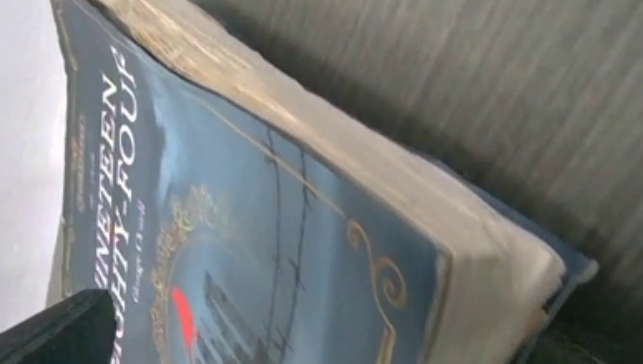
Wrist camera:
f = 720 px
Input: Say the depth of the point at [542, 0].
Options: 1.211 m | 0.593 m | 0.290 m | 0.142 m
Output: 0.142 m
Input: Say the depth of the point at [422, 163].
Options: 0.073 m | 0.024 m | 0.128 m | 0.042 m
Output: 0.128 m
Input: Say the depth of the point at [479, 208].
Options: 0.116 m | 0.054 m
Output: 0.116 m
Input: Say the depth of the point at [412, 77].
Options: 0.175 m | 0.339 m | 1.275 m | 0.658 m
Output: 0.175 m
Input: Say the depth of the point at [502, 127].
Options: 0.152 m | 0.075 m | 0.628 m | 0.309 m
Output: 0.152 m
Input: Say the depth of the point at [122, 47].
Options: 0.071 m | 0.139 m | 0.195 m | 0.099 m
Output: 0.195 m
